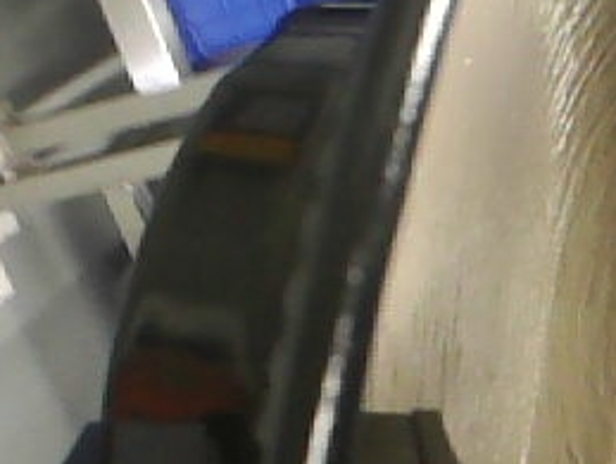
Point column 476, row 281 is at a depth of 7.7 inches.
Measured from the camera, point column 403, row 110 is 3.5 inches away.
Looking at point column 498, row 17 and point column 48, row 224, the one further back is point column 48, row 224.
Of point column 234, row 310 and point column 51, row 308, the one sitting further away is point column 51, row 308.
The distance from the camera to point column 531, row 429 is 9.0 inches.
